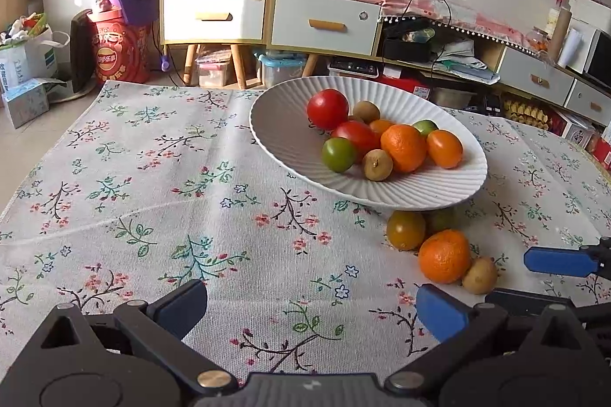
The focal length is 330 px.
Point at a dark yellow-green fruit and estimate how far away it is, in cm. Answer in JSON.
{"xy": [405, 229], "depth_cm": 21.7}
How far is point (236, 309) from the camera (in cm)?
17.6
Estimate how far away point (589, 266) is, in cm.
15.5
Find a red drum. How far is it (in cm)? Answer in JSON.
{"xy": [115, 54], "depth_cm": 98.9}
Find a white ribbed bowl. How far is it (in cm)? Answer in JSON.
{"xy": [278, 128], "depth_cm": 26.7}
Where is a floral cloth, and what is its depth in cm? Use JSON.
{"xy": [146, 194], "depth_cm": 22.9}
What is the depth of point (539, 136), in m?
0.43
